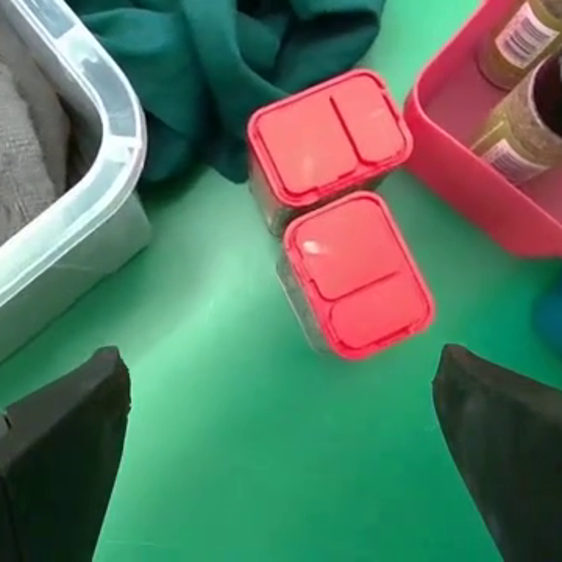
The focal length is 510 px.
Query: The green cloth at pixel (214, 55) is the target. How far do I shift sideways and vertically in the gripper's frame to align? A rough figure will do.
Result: left: 0.02 m / up: 0.08 m
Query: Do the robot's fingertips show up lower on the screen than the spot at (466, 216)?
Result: yes
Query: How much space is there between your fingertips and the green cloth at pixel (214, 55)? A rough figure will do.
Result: 0.17 m
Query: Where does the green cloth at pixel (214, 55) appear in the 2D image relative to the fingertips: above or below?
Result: above
